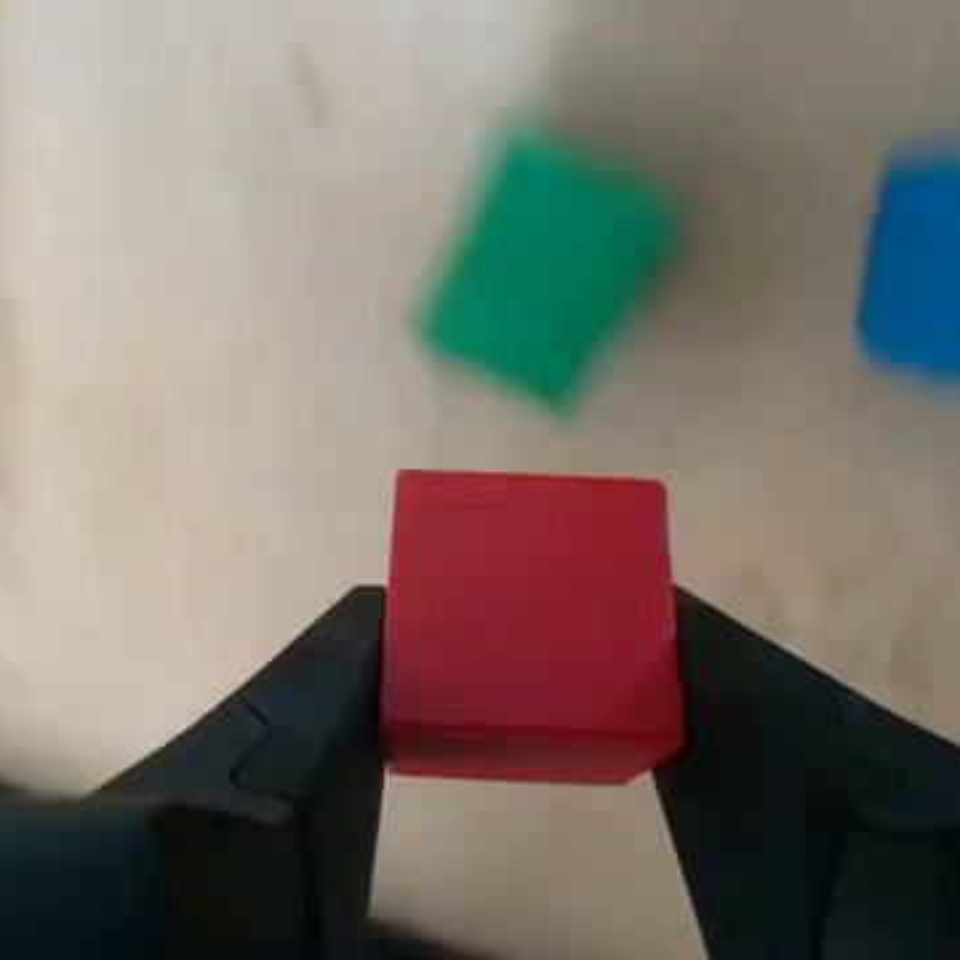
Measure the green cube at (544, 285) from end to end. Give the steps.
True span ≈ 3.5 cm
Opposite edges: (501, 376), (602, 164)
Span in the image = √((602 - 501)² + (376 - 164)²) = 235 px
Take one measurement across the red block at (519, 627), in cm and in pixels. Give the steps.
True span ≈ 3.0 cm
Opposite edges: (384, 622), (672, 633)
Span in the image = √((672 - 384)² + (633 - 622)²) = 288 px
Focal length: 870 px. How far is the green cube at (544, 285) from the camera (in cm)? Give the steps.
Distance from the camera = focal length × true span / span in the image = 870 × 3.5 / 235 = 13.0 cm
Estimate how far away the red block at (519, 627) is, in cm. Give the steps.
Distance from the camera = focal length × true span / span in the image = 870 × 3.0 / 288 = 9.1 cm
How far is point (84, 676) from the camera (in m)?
0.237
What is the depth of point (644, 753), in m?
0.087
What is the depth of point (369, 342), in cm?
16.6
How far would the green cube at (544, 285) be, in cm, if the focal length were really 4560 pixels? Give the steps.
Distance from the camera = focal length × true span / span in the image = 4560 × 3.5 / 235 = 67.9 cm
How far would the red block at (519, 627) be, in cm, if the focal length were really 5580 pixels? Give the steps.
Distance from the camera = focal length × true span / span in the image = 5580 × 3.0 / 288 = 58.1 cm
